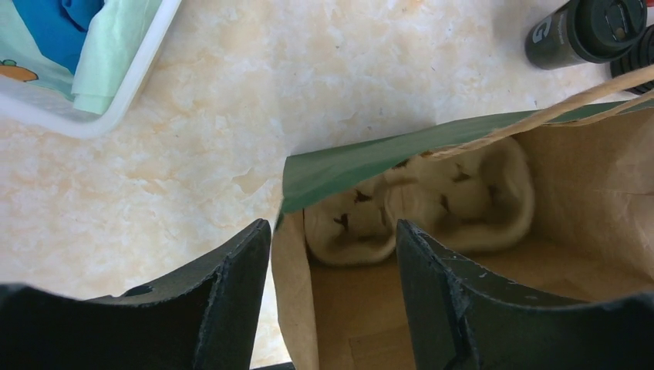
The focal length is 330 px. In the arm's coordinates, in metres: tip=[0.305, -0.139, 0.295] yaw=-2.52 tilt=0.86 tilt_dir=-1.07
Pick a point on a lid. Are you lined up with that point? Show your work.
Lid: at (611, 19)
Going straight down, the gripper lands at: (300, 197)
Error right in the picture ~ 0.324 m
Error up in the picture ~ 0.193 m
Picture right, in the arm's axes = (cos(yaw), sin(yaw)) = (cos(-2.52), sin(-2.52)) = (-0.813, -0.582)
Picture up, in the arm's axes = (-sin(yaw), cos(yaw)) = (0.582, -0.813)
Move = error right * picture right + error up * picture up = 0.324 * (-0.813, -0.582) + 0.193 * (0.582, -0.813) = (-0.151, -0.345) m
New position = tip + move = (0.305, -0.139) + (-0.151, -0.345) = (0.154, -0.484) m
Distance to move = sqrt((-0.151)**2 + (-0.345)**2) = 0.377 m
Lined up (within 0.02 m)? 0.377 >= 0.02, so no
